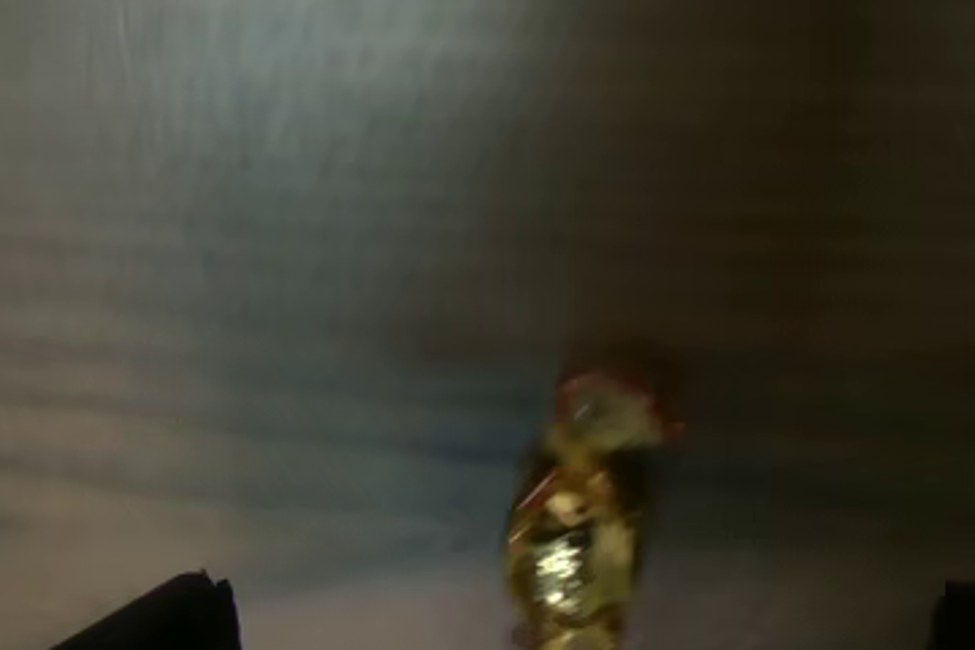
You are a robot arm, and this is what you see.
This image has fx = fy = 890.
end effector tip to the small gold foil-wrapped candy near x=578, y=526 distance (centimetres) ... 2.7
